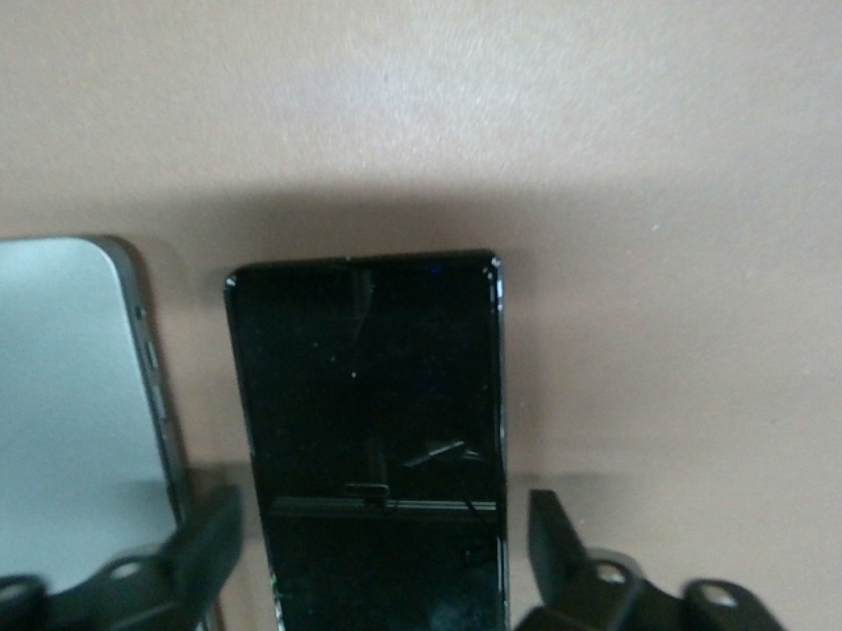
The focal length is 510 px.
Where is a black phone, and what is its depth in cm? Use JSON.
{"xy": [370, 422], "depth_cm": 13.9}
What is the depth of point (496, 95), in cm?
12.5
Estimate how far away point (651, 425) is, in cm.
14.7
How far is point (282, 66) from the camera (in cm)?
12.4
